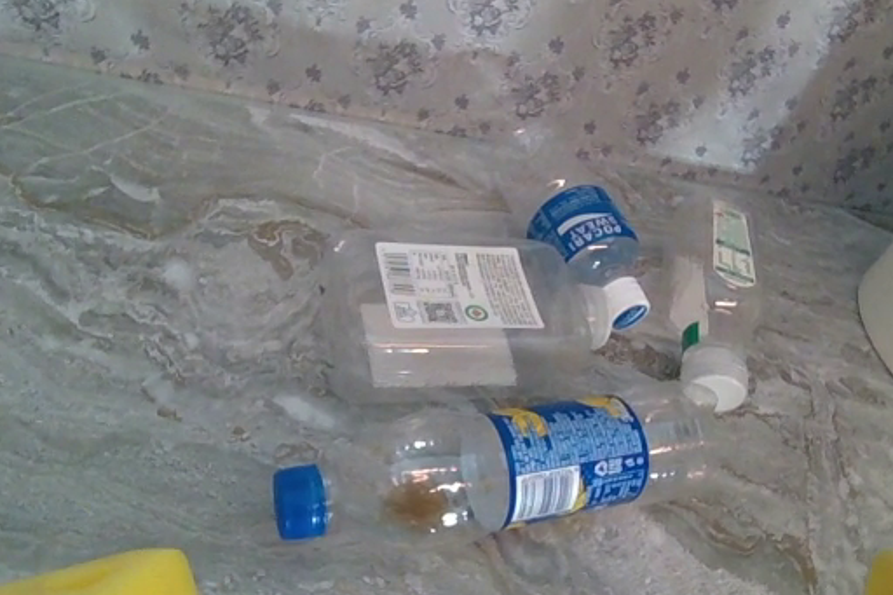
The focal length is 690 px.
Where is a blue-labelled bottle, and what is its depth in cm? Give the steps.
Location: (518, 466)
Endpoints: (491, 413), (503, 527)
Apparent size = sqrt((503 - 491)^2 + (527 - 413)^2) = 115 px
Actual size: about 5.2 cm
Distance = focal length * actual size / apparent size = 690 * 5.2 / 115 = 31.2 cm
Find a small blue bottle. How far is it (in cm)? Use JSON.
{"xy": [583, 236], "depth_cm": 42.8}
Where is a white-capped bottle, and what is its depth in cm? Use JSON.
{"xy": [719, 306], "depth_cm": 44.6}
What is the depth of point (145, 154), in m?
0.42
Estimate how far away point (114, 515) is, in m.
0.29
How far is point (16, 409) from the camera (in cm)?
30.4
